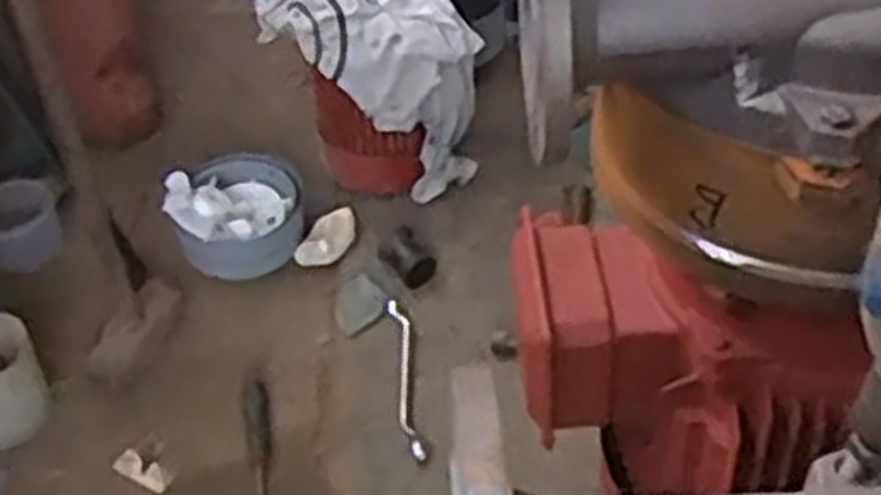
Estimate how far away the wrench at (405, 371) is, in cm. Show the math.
Edges: (398, 299), (417, 464)
Actual span parallel to the image plane ≈ 21.0 cm
Span in pixels = √((417 − 398)² + (464 − 299)²) = 166 px
Focal length ≈ 1140 px
Depth = focal length × actual span / span in pixels = 1140 × 21.0 / 166 = 144.2 cm
